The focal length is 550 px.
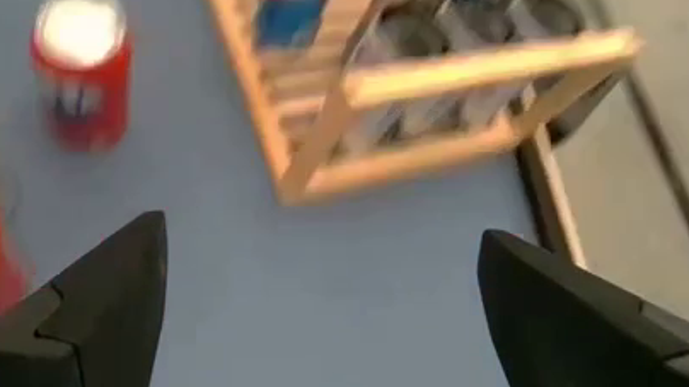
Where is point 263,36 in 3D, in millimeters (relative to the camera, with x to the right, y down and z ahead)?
(-65, -125, 433)

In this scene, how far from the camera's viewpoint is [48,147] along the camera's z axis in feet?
1.357

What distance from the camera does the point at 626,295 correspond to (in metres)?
0.092

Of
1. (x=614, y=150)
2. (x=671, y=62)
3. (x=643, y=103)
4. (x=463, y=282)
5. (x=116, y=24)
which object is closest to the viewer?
(x=116, y=24)

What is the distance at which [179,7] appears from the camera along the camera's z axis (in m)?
0.508

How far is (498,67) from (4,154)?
0.365m

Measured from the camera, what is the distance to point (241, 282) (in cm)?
43.0

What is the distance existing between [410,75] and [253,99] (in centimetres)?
17.9

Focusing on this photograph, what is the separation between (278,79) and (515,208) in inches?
10.09

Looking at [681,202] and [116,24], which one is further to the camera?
[681,202]

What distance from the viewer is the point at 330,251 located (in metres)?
0.466

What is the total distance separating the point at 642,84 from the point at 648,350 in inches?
88.85

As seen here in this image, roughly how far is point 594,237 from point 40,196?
5.274 feet

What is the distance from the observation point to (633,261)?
67.46 inches

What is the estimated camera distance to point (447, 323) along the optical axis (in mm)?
480

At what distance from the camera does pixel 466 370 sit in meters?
0.469

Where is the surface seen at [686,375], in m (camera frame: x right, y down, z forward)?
(0.041, 0.022, 0.074)

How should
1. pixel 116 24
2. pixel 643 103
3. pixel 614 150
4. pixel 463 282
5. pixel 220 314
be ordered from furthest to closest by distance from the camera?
pixel 643 103 > pixel 614 150 > pixel 463 282 > pixel 220 314 > pixel 116 24

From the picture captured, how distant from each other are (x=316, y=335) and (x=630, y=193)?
1.653 metres

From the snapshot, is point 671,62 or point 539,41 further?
point 671,62

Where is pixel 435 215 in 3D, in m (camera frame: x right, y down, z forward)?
(0.080, 0.019, 0.518)

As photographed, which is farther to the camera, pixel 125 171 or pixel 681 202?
pixel 681 202

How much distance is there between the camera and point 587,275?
0.099 meters
